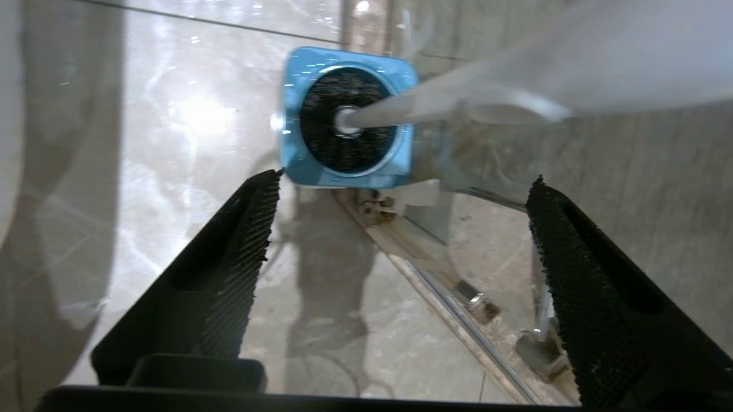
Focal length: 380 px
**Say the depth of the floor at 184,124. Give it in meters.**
0.405 m

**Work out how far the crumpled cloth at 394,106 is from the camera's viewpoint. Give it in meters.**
not in frame

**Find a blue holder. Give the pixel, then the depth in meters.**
295,154, 0.273 m

